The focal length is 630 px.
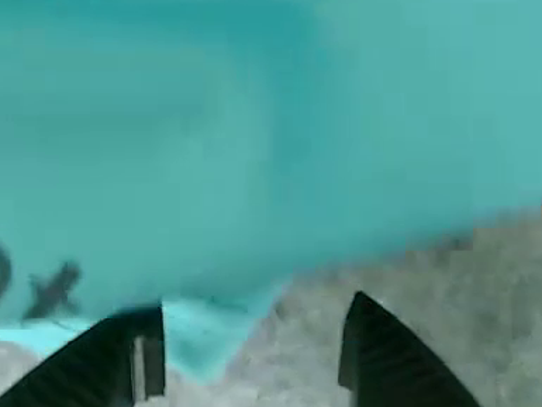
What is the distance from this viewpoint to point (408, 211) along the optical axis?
0.464 ft

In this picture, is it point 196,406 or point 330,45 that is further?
point 196,406

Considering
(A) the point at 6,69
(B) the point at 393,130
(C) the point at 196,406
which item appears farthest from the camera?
(C) the point at 196,406

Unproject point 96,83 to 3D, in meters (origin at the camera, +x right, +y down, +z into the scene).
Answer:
(-0.033, -0.022, 0.116)

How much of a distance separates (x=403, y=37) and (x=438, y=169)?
30mm

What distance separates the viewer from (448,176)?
0.14 metres

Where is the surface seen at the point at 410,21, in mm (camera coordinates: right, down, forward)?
(26, -34, 122)

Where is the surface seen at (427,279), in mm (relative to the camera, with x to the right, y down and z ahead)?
(36, 17, 151)

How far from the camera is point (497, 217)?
5.75 inches

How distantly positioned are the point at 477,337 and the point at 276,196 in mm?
66

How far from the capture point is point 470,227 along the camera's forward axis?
0.479ft

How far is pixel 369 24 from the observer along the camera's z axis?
0.397ft

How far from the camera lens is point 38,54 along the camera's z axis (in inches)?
4.40

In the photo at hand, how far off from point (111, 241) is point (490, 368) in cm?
10.2

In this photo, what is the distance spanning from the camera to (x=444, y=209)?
0.467ft

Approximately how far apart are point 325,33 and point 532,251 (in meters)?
0.07

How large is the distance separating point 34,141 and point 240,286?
0.06m

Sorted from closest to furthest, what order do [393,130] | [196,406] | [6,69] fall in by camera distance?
[6,69]
[393,130]
[196,406]

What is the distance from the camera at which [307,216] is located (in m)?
0.14

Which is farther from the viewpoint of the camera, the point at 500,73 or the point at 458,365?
the point at 458,365

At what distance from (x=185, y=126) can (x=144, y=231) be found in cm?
2.5

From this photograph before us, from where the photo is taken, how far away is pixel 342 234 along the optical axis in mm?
141

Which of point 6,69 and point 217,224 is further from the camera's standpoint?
point 217,224
